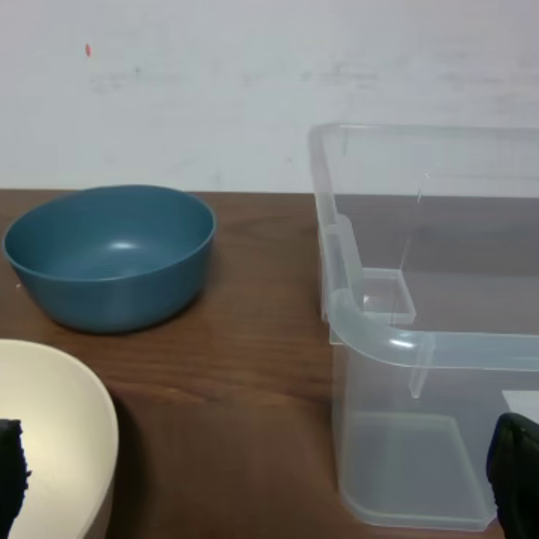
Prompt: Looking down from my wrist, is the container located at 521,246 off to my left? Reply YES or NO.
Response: NO

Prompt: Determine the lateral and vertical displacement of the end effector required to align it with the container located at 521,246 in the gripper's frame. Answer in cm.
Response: right 24 centimetres; down 9 centimetres

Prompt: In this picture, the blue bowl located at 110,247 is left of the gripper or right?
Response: left

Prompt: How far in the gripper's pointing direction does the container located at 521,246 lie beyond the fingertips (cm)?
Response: 32 centimetres

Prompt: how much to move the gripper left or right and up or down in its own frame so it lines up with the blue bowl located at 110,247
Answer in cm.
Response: left 13 centimetres; down 11 centimetres

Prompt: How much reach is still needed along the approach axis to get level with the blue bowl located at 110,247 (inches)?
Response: 14 inches

